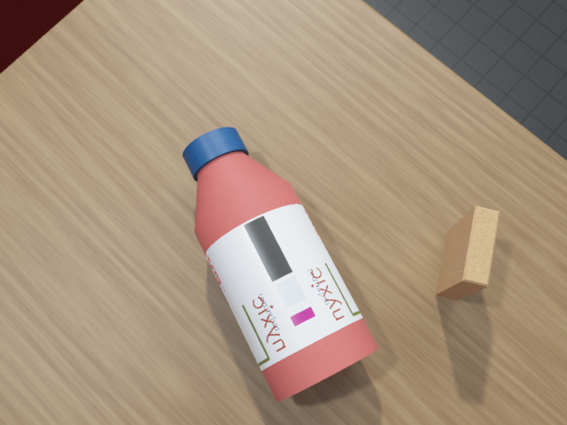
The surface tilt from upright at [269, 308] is 66 deg.
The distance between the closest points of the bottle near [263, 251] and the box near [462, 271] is 4.2 cm.
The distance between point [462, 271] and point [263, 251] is 8.6 cm.
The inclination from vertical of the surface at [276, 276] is 86 deg.
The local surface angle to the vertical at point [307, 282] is 69 deg.
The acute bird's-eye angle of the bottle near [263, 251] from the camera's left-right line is 63 deg.
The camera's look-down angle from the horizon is 76 deg.
